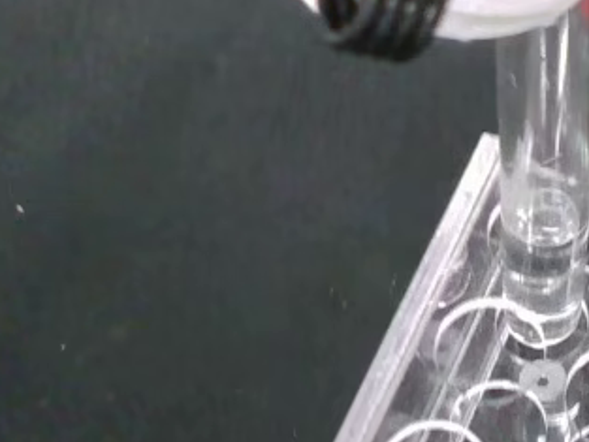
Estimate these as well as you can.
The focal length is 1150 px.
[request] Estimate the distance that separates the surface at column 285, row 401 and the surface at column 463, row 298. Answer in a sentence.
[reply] The surface at column 285, row 401 and the surface at column 463, row 298 are 8.0 cm apart.
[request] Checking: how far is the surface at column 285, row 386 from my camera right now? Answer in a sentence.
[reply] In this image, the depth of the surface at column 285, row 386 is roughly 27.7 cm.
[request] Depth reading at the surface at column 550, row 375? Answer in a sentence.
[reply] The distance between the camera and the surface at column 550, row 375 comes out to 25.7 cm.
